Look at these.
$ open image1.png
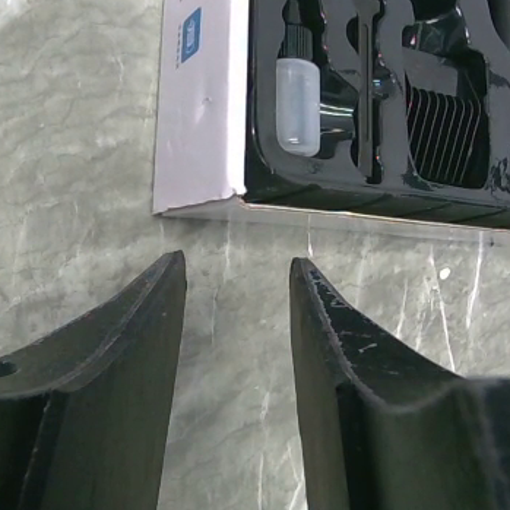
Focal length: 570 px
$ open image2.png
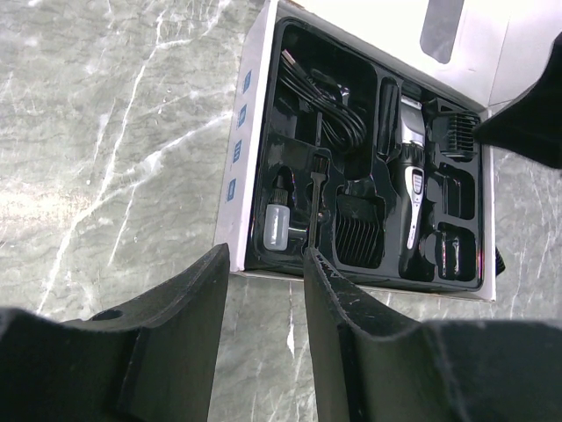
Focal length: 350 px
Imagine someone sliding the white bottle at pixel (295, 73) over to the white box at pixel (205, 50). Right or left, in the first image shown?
left

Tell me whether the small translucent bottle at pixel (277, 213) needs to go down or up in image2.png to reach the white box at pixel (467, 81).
up

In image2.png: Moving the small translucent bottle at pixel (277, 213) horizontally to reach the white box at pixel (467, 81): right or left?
right

